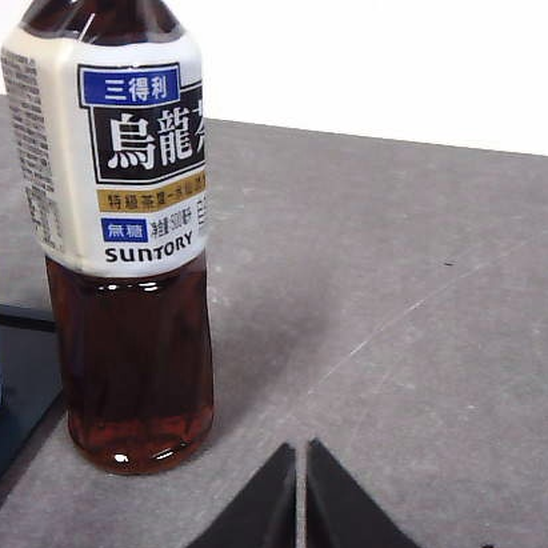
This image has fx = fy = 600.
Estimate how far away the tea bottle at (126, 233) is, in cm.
20.2
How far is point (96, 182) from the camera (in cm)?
18.5
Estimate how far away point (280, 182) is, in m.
0.544
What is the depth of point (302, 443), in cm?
28.1
